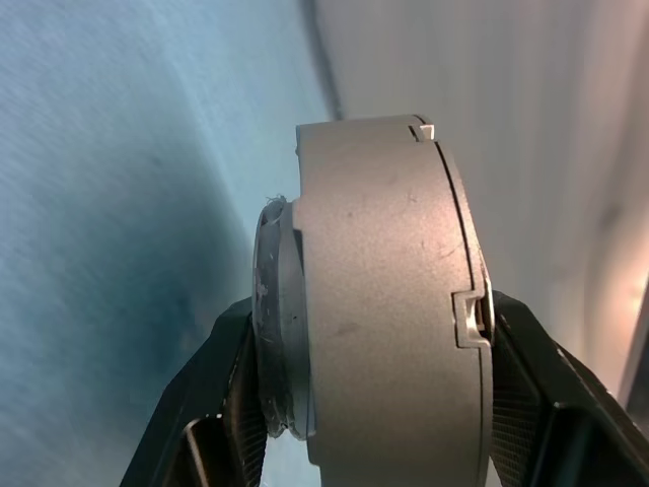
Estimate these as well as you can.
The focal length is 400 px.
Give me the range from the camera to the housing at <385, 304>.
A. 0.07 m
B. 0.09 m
A
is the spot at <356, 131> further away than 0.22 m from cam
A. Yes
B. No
B
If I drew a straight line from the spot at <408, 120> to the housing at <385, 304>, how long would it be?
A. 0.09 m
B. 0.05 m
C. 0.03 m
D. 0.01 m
B
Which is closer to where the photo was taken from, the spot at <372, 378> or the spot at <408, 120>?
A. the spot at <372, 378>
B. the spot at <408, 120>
A
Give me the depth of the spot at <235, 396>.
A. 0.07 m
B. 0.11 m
A
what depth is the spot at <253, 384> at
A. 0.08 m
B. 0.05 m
A
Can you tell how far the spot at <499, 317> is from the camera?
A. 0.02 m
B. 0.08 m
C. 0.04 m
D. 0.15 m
B
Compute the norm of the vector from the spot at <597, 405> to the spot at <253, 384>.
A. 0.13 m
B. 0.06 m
B
